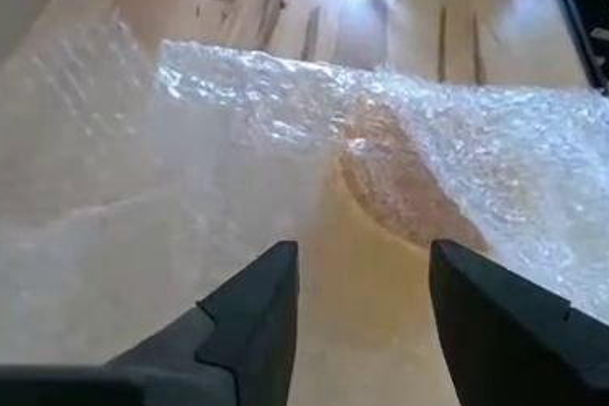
Looking at this frame, should the TCP go left to align with the bubble wrap seen at 20,231?

yes

What forward advance puts the fingertips level with the bubble wrap seen at 20,231?

roughly 159 mm

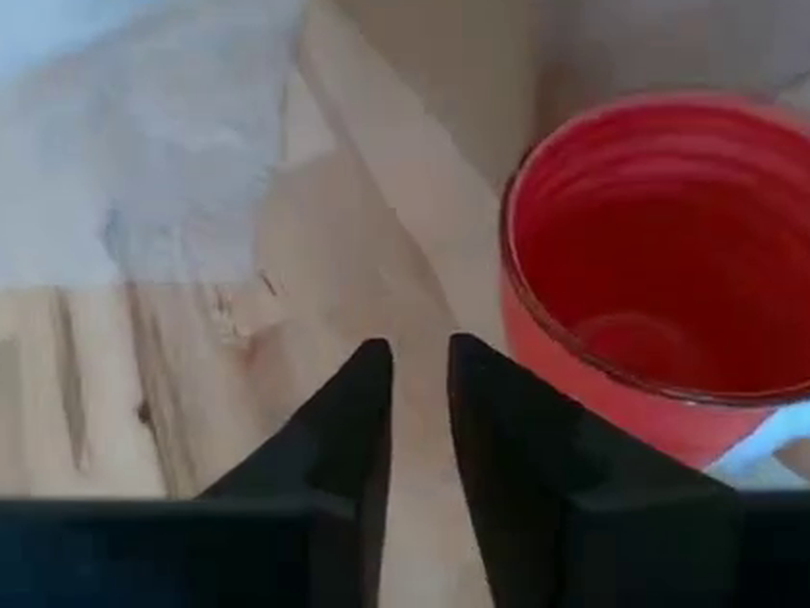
Looking at this frame, should the TCP go left to align with the mug seen at 712,258?

no

What forward advance puts the fingertips level with the mug seen at 712,258?

roughly 83 mm

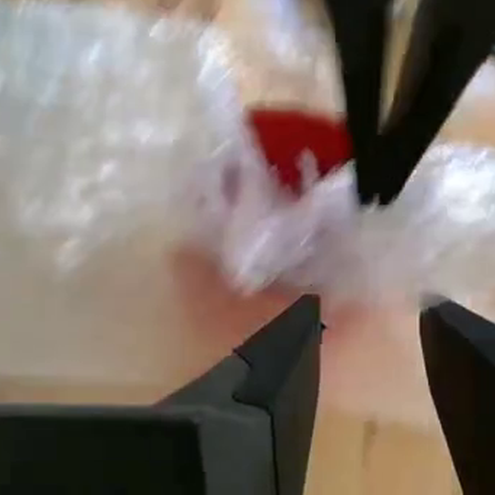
Looking at this frame, should the TCP go left to align with the bubble wrap seen at 52,156?

yes

What forward advance puts the fingertips level with the bubble wrap seen at 52,156?

roughly 175 mm

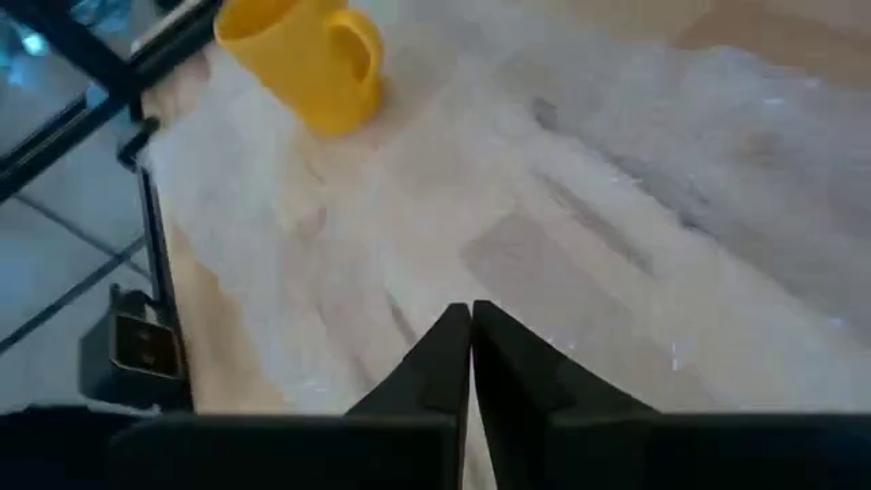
Looking at this frame, should the TCP go left to align with the yellow mug seen at 304,41?

yes

What forward advance puts the fingertips level with the yellow mug seen at 304,41?

roughly 201 mm

